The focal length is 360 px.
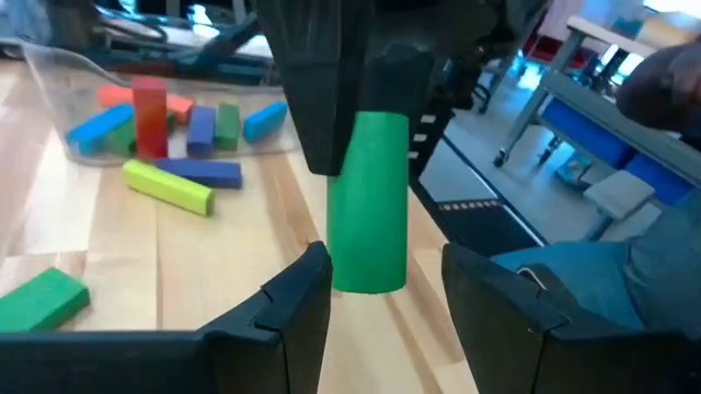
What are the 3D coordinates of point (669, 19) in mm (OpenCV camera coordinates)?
(1386, -797, 1544)

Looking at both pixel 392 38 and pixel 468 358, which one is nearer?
pixel 468 358

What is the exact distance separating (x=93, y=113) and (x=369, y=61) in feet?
1.150

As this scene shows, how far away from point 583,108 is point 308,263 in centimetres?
220.0

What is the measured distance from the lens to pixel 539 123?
83.32 inches

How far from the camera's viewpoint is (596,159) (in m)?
1.828

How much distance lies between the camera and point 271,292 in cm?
7.3

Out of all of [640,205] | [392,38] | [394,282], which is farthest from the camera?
[640,205]

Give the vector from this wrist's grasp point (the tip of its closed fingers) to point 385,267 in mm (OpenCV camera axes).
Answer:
(0, 3, 8)

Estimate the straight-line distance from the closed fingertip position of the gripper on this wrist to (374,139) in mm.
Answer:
39

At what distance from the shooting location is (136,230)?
10.86 inches

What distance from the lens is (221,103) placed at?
1.486ft

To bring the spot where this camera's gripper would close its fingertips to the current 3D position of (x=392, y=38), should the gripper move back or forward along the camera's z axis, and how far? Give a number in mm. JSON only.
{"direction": "forward", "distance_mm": 35}

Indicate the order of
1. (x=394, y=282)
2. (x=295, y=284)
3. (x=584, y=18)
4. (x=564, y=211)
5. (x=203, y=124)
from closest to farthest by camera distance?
1. (x=295, y=284)
2. (x=394, y=282)
3. (x=203, y=124)
4. (x=584, y=18)
5. (x=564, y=211)

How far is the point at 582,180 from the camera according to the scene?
2.390 metres

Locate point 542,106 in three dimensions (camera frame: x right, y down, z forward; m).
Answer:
(1.127, -0.560, 2.104)

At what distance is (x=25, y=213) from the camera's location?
0.849 feet

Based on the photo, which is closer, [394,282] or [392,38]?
[394,282]

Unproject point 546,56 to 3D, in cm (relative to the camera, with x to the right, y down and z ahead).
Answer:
(192.7, -144.7, 352.7)

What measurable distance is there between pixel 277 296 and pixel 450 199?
1.881 metres

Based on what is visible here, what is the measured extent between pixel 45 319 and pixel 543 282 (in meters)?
0.339

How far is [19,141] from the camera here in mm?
309

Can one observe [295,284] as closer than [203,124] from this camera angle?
Yes

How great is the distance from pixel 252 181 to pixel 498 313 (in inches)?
12.62

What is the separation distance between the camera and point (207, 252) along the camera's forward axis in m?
0.280

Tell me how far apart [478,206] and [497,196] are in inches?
9.05

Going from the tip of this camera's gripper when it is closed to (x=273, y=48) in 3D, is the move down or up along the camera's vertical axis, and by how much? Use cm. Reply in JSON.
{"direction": "up", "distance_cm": 6.9}
